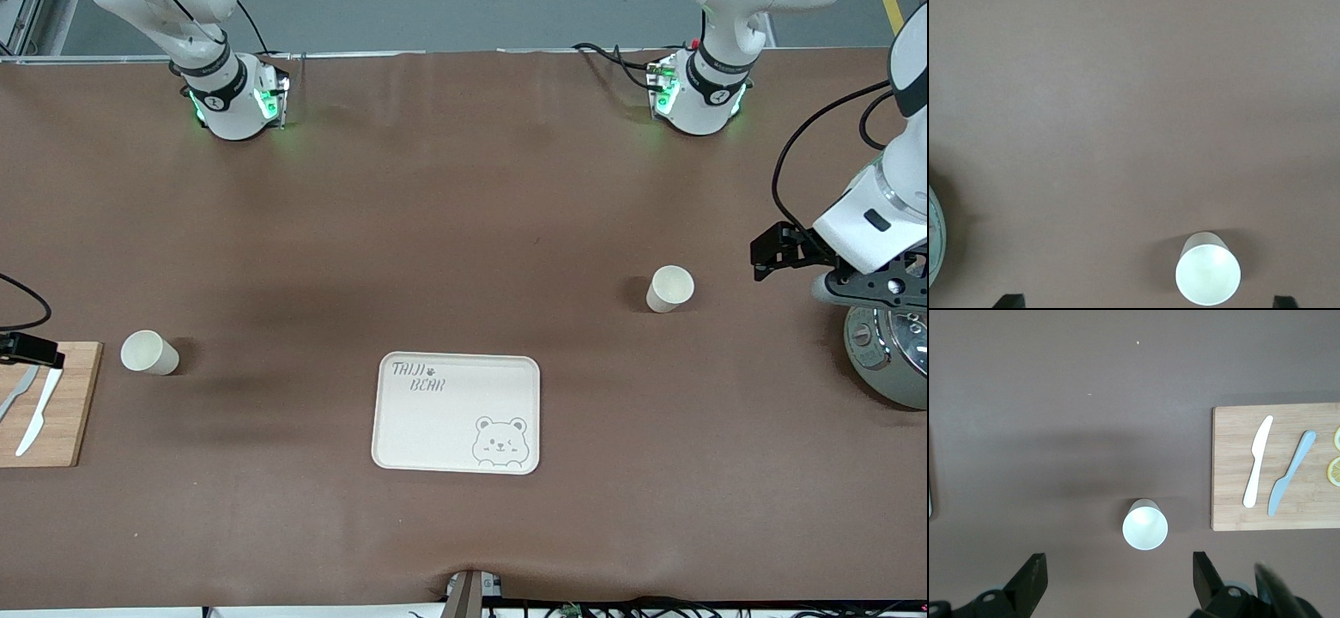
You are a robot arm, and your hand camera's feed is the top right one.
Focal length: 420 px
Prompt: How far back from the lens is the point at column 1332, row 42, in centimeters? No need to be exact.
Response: approximately 51 centimeters

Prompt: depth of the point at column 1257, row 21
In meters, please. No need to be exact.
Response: approximately 0.52 meters

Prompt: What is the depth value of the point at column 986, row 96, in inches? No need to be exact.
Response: approximately 23 inches

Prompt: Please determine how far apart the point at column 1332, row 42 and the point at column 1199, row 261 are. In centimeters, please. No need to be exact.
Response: approximately 33 centimeters

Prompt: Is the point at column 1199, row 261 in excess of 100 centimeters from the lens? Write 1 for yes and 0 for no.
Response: 0

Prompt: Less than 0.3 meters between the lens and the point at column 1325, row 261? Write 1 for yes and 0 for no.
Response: 0

